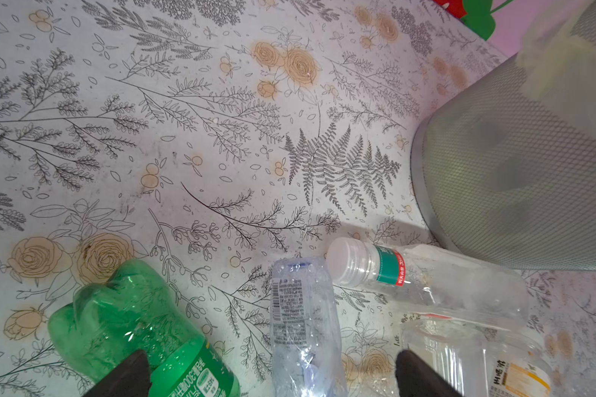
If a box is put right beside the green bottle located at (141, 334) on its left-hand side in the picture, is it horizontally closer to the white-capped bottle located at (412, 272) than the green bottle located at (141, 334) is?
no
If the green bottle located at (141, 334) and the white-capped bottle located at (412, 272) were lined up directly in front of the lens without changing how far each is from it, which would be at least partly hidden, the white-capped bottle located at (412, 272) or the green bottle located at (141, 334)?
the white-capped bottle
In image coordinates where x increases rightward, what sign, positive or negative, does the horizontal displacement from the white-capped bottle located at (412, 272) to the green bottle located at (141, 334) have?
negative
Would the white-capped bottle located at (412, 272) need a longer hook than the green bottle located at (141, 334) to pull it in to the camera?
yes
